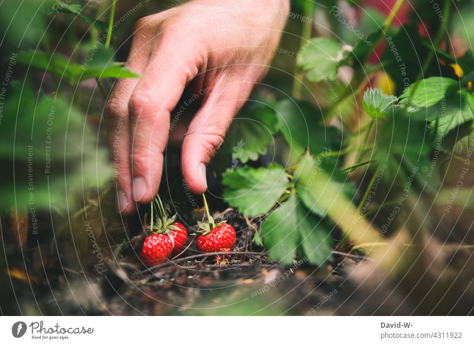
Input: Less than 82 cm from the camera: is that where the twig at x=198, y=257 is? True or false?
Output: true
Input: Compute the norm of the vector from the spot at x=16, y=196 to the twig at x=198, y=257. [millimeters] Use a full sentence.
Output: The segment joining the spot at x=16, y=196 and the twig at x=198, y=257 has a length of 117 mm.
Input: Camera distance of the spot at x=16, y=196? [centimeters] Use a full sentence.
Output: The spot at x=16, y=196 lies at roughly 33.9 cm from the camera.
